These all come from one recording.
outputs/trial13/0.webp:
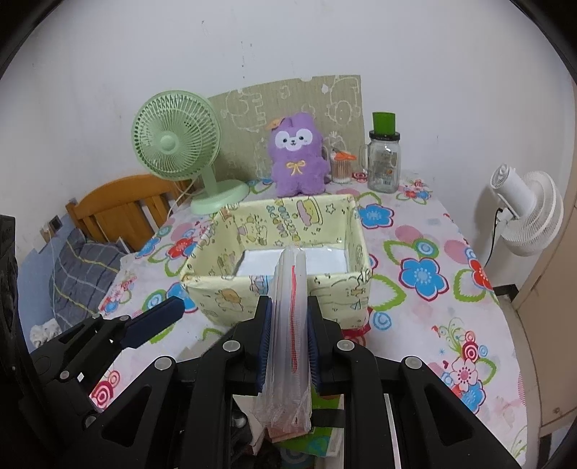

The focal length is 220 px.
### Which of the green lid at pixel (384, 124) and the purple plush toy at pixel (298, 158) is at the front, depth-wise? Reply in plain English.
The green lid is nearer.

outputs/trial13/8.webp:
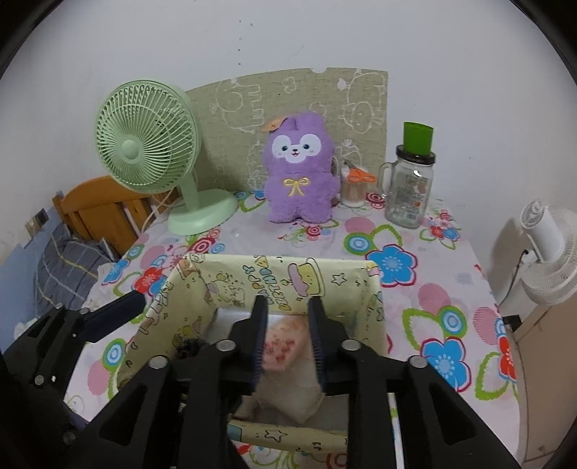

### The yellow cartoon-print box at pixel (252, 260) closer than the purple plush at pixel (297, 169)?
yes

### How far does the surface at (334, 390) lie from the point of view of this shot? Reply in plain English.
The depth is 6.5 cm.

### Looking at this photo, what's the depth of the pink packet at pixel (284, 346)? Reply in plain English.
I'd say 18.4 cm.

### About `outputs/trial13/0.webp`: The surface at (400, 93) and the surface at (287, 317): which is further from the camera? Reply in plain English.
The surface at (400, 93), it's more distant.

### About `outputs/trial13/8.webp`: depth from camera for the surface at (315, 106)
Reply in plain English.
Maybe 39.3 cm.

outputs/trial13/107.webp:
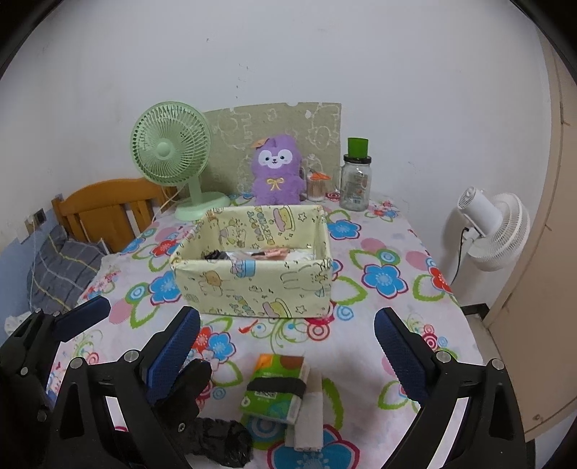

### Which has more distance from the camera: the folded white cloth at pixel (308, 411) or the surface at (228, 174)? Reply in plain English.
the surface at (228, 174)

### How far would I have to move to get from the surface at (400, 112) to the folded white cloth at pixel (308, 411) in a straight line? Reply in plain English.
That's roughly 74.0 cm.

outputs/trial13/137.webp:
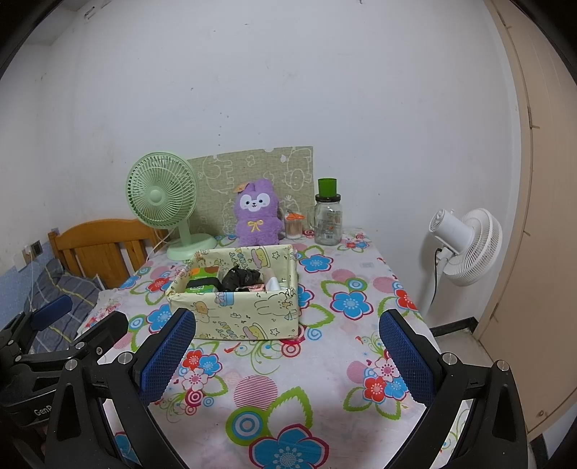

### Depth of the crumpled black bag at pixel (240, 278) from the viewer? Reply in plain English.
Roughly 38.6 cm.

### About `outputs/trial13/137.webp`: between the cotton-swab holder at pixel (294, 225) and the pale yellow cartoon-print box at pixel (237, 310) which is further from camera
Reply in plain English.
Farther: the cotton-swab holder

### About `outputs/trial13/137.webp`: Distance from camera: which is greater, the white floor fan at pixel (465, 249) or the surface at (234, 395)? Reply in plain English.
The white floor fan at pixel (465, 249) is the more distant one.

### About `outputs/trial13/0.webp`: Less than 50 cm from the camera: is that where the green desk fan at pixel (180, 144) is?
yes

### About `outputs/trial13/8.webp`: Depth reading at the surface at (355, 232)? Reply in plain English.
37.9 cm, roughly.

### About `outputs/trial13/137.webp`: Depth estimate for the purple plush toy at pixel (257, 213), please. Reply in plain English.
That's 63.5 cm.

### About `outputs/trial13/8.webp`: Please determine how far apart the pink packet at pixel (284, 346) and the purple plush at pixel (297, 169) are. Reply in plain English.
29.5 cm or so.

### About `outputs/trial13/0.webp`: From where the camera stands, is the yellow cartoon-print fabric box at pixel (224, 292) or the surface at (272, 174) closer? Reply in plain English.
the yellow cartoon-print fabric box at pixel (224, 292)

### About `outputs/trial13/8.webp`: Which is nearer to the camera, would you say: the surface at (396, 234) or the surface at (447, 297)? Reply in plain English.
The surface at (447, 297), it seems.

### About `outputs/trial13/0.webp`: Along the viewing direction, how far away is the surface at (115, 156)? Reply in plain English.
Roughly 63.7 cm from the viewpoint.

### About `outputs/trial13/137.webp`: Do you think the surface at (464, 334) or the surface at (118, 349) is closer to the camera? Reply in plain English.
Closer: the surface at (118, 349)

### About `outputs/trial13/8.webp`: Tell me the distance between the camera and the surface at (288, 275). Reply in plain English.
20.9 cm or so.

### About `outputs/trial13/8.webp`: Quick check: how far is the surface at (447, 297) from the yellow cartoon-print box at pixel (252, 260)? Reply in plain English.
26.8 cm

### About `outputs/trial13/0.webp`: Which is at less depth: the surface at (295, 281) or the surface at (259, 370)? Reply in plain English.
The surface at (259, 370) is in front.

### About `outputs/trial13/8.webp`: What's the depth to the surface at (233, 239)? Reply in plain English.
Looks like 40.2 cm.

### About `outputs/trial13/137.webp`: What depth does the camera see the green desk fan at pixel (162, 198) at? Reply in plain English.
About 50.0 cm.

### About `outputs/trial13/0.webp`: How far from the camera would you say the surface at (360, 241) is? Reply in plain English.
Maybe 21.9 cm.

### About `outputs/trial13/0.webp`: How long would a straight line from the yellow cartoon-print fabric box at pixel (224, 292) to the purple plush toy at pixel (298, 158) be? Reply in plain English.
About 38.1 cm apart.

